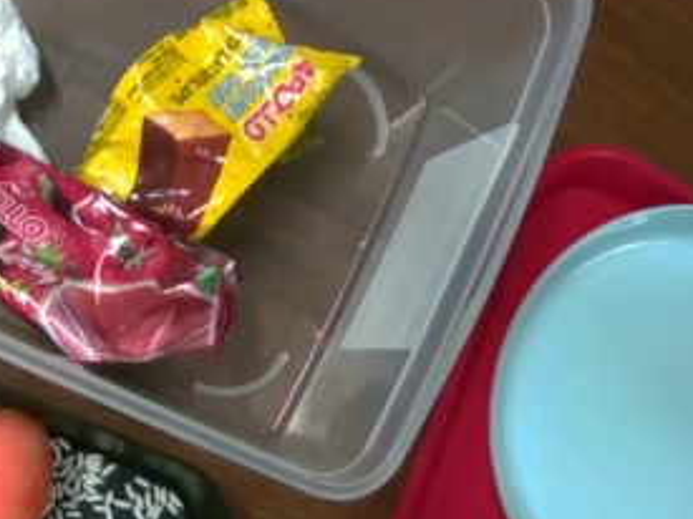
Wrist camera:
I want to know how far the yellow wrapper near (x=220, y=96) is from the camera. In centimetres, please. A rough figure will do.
28 cm.
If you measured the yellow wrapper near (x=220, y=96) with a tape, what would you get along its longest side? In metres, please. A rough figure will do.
0.08 m.
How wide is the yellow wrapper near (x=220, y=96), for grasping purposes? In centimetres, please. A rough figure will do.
5 cm.
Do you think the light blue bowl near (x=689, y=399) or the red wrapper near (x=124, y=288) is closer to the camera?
The red wrapper.
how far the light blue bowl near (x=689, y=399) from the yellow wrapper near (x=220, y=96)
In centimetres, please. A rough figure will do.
25 cm.
